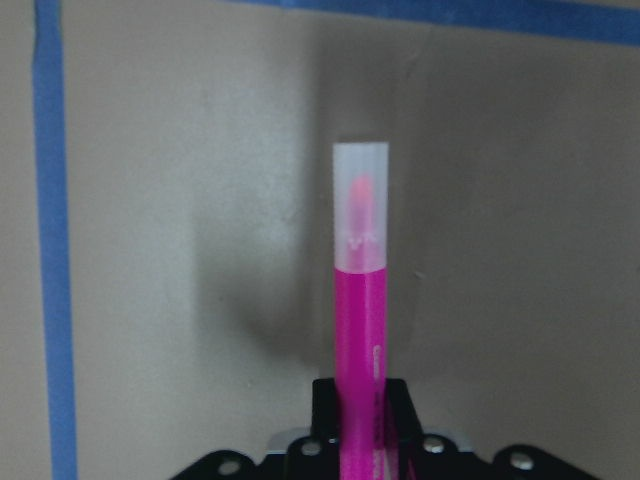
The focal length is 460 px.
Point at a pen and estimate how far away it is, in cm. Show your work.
Pixel: (358, 162)
Edges: (336, 311), (385, 311)
Apparent size = 385 - 336 = 49 px
True size: about 1.5 cm
Distance = focal length * true size / apparent size = 460 * 1.5 / 49 = 14.1 cm
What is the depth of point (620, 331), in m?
0.16
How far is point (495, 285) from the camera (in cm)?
16.0
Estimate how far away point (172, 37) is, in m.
0.14
